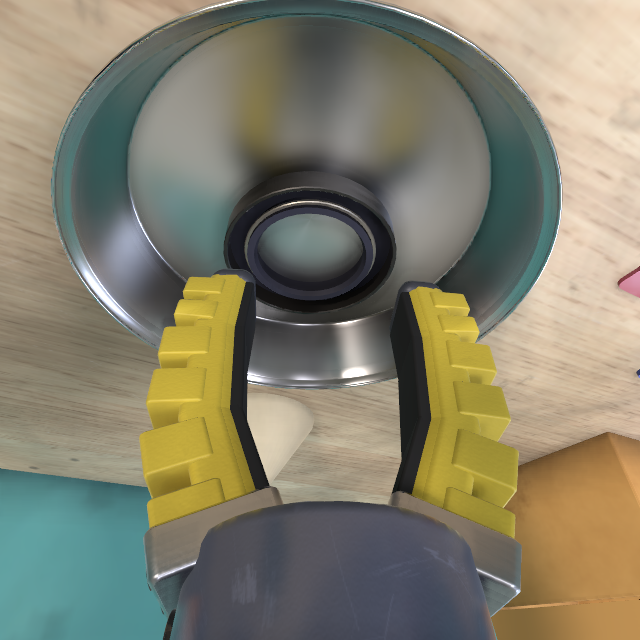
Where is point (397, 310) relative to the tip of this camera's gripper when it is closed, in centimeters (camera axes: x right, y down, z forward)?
(2.2, -0.7, 0.6)

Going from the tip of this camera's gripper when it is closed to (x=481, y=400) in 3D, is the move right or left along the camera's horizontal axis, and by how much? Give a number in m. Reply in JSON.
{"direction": "right", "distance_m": 0.034}

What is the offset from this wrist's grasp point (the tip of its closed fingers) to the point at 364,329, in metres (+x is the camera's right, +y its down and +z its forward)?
(0.019, 0.001, 0.075)

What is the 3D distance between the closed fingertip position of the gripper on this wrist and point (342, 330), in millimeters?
79

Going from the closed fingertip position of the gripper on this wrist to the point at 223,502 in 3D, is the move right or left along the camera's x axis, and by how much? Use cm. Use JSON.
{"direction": "left", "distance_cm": 1.8}

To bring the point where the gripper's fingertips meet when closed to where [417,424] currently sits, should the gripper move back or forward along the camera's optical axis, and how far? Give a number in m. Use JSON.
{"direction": "back", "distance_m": 0.034}

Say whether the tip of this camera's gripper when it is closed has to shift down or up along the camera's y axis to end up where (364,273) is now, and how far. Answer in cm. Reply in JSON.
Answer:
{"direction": "up", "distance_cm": 2.2}

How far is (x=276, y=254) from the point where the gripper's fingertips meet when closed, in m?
0.057

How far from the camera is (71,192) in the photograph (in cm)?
11.3

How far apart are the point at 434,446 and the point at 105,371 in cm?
23.8

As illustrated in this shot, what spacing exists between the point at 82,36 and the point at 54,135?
0.037 m

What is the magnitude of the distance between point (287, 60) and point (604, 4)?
0.285 ft

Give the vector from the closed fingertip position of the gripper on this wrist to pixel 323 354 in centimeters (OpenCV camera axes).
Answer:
(0.0, 1.2, 7.5)

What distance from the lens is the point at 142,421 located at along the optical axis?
32.0 centimetres

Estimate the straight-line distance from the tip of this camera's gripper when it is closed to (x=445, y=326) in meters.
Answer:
0.034

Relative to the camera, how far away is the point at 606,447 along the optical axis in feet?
1.097

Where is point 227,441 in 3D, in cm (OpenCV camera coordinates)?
(-1.8, 2.3, 8.0)

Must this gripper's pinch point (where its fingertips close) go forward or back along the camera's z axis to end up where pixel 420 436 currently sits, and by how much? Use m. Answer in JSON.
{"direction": "back", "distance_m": 0.036}

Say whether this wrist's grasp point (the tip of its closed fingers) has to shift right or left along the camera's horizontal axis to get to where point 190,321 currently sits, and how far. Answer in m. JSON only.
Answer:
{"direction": "left", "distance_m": 0.036}

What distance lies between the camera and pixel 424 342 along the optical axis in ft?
0.355
